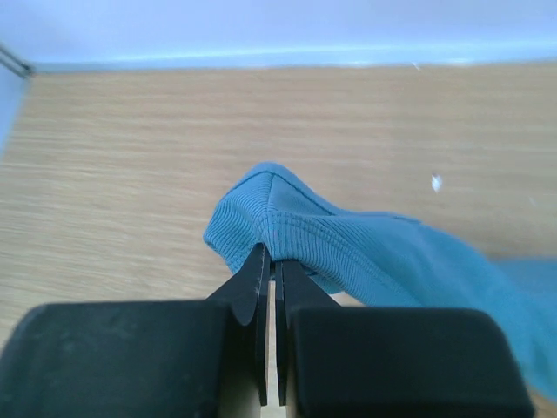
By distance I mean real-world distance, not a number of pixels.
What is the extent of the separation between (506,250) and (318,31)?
0.411 metres

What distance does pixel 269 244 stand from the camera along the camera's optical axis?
0.131 m

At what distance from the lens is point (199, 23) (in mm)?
553

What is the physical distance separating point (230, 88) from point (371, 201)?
0.309 m

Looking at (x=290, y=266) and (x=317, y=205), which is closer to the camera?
(x=290, y=266)

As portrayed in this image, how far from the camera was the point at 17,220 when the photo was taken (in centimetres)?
60.2

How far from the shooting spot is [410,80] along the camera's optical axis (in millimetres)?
514

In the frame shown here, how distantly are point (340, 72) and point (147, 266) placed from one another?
1.414 feet

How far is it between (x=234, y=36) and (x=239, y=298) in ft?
1.898

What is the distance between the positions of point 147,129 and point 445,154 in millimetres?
484

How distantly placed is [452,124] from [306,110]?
21.5 centimetres

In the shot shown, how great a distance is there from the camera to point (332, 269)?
0.149m

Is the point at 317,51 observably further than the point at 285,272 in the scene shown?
Yes

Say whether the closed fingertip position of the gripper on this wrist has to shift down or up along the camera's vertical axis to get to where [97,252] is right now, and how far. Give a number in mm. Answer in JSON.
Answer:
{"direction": "down", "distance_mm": 54}

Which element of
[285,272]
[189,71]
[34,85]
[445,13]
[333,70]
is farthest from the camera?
[34,85]

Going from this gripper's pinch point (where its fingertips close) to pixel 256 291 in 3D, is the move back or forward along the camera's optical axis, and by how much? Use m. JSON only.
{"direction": "back", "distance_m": 0.061}

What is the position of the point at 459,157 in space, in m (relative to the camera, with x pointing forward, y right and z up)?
(0.466, 0.247, 0.071)

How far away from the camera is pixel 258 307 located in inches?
3.02

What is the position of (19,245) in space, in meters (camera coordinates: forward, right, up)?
(0.586, -0.453, -0.063)

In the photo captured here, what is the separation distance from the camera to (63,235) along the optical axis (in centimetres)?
57.2

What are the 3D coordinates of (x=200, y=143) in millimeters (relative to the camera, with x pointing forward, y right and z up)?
(565, -131, 108)

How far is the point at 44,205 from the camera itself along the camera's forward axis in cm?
59.9

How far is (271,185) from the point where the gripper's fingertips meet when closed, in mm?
31

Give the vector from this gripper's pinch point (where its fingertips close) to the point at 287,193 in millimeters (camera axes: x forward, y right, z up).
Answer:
(16, 7, 25)

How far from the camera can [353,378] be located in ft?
0.100

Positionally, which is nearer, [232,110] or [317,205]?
[317,205]

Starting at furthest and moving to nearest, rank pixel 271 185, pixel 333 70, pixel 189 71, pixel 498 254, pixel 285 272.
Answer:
pixel 189 71 → pixel 333 70 → pixel 498 254 → pixel 271 185 → pixel 285 272
